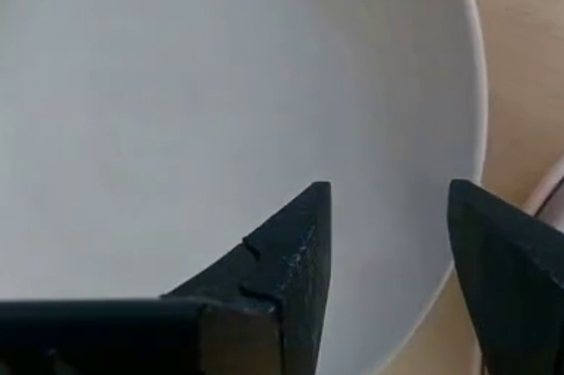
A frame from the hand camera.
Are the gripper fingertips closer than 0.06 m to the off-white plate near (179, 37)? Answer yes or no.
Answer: No.
